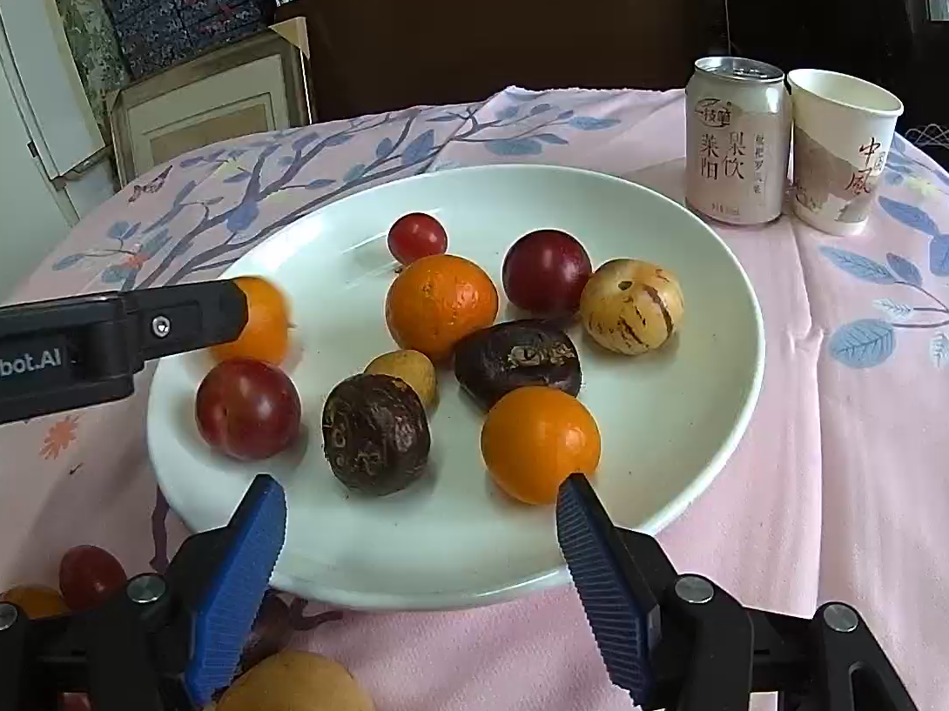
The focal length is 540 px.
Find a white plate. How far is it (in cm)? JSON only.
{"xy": [446, 542], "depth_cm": 16.5}
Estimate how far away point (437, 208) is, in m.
0.31
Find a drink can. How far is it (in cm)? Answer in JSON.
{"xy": [736, 97], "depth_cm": 22.1}
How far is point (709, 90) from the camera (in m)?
0.23
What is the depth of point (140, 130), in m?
1.20
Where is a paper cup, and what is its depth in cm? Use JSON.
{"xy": [843, 117], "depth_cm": 19.2}
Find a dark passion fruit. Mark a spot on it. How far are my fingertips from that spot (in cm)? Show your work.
Where the fingertips would meet: pixel (427, 496), depth: about 12.9 cm
Dark passion fruit: pixel (373, 416), depth: about 17.1 cm
Ahead = object depth - fingertip depth = 17.1 - 12.9 = 4.2 cm
Right of the fingertips: about -1.7 cm
Down from the fingertips: about -1.5 cm
Straight-line distance = sqrt(ahead^2 + right^2 + down^2) = sqrt(4.2^2 + (-1.7)^2 + (-1.5)^2) = 4.8 cm
